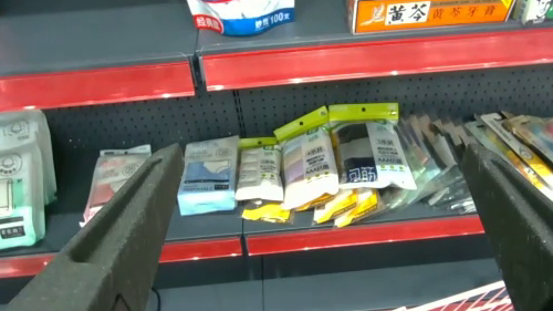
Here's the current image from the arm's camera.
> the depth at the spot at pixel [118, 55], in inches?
16.6 inches
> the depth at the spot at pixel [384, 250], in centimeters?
108.3 centimeters
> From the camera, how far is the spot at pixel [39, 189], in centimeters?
77.4 centimeters
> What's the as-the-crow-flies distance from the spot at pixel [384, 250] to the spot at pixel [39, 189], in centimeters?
90.4 centimeters
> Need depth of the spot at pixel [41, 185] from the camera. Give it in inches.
30.9 inches
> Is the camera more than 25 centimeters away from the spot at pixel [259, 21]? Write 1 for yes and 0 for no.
1
